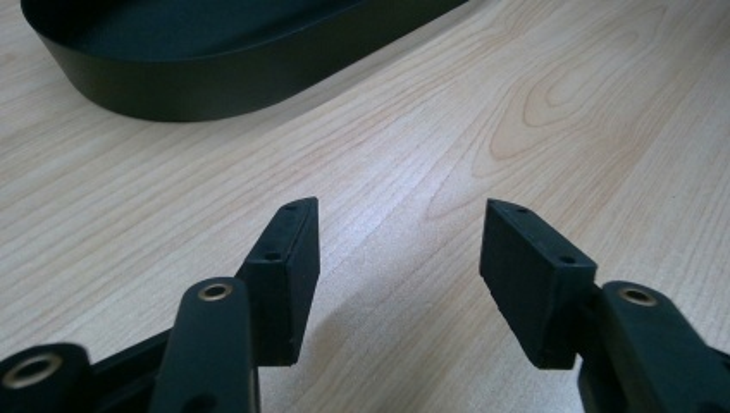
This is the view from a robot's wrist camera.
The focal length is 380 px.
For this image, is the camera closer to the spot at (40,109) or not, when compared with the spot at (665,214)?
[1] No [2] Yes
1
Is the spot at (501,346) nearer than 7 centimetres to the camera or not?
[1] Yes [2] No
2
Is the spot at (706,36) nearer to the camera than the spot at (221,150), or the other way round?
[1] the spot at (221,150) [2] the spot at (706,36)
1
